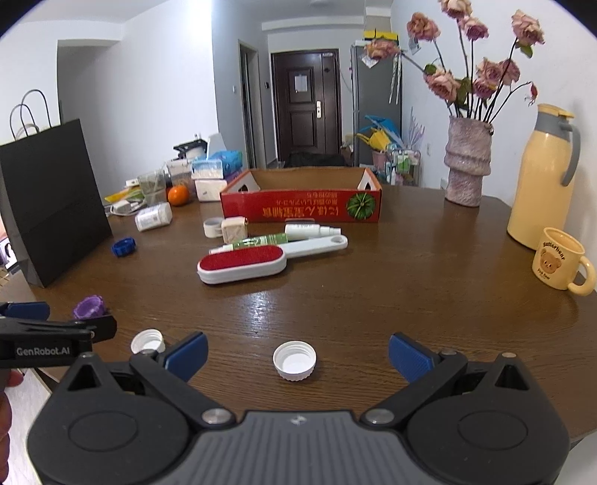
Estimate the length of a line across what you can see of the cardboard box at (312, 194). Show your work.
Physical span ≈ 32.2 cm
Edge pixels: (220, 194), (381, 194)
Apparent span = 381 - 220 = 161 px
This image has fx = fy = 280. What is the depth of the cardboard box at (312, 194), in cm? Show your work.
Distance = focal length * physical span / apparent span = 280 * 32.2 / 161 = 56.0 cm
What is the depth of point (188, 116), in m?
2.584
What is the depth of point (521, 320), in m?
0.281
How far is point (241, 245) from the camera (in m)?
0.431
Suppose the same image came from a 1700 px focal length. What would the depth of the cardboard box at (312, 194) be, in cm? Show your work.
Distance = focal length * physical span / apparent span = 1700 * 32.2 / 161 = 340.0 cm
